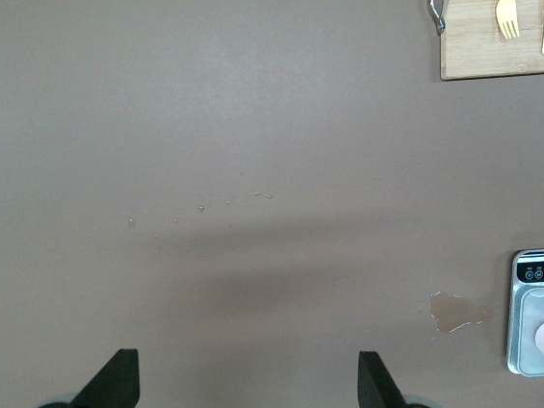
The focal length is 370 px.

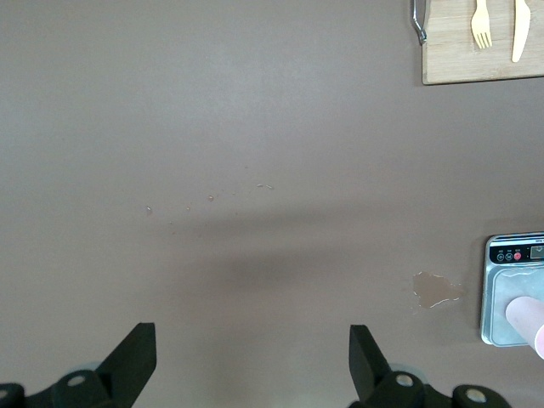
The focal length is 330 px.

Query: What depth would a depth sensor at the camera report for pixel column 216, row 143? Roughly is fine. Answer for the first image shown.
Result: Approximately 53 centimeters.
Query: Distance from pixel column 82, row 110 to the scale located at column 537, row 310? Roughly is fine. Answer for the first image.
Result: Approximately 72 centimeters.
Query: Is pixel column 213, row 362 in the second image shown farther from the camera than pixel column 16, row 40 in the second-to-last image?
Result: Yes.
